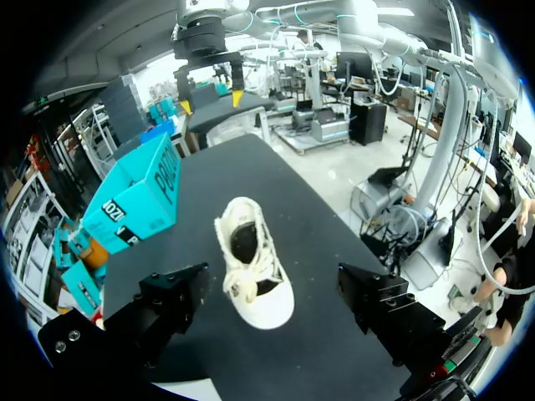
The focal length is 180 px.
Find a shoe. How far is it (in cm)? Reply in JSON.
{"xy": [251, 276], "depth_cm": 22.6}
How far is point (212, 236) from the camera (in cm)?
38.5
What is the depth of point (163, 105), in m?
1.435
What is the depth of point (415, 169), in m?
1.502
